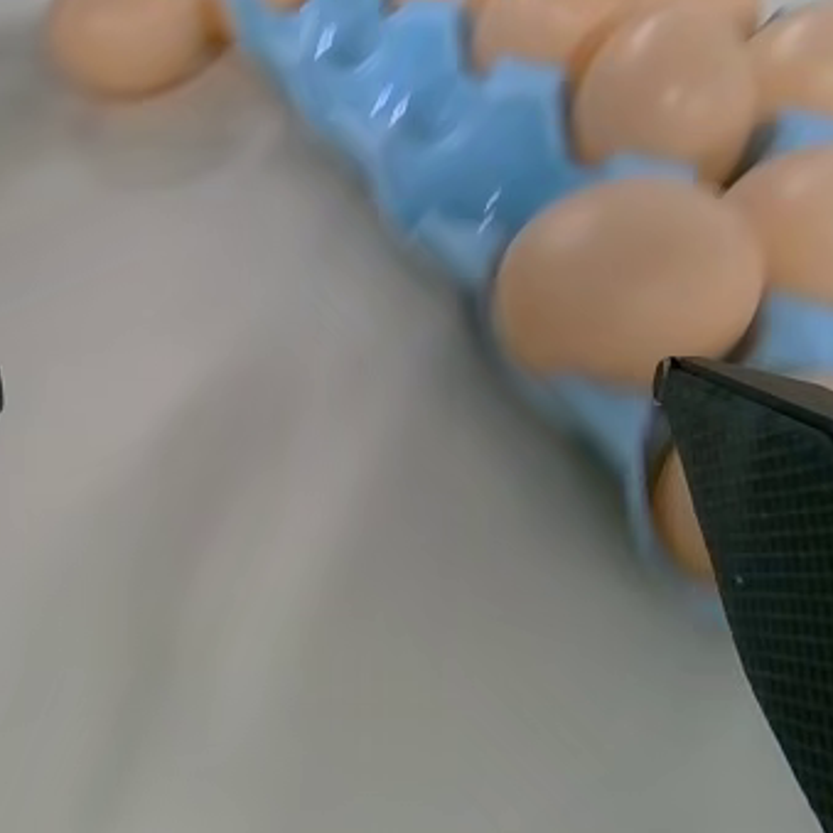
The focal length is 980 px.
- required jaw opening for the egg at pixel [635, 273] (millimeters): 49
